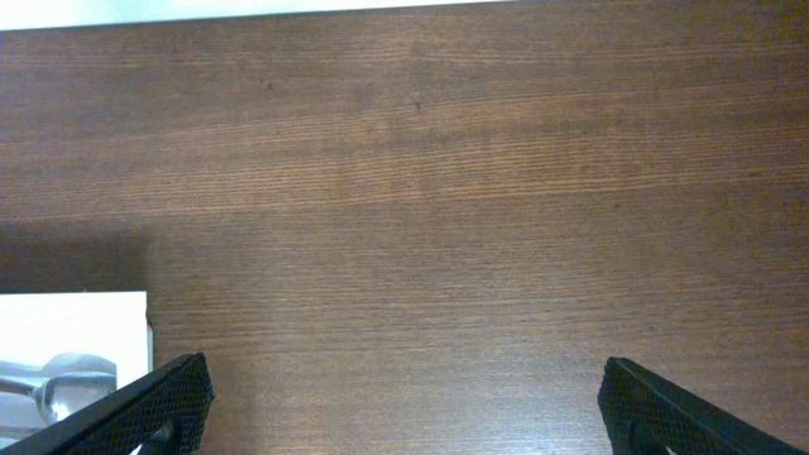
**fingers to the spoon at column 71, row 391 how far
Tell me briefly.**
About 30.4 cm from the spoon at column 71, row 391.

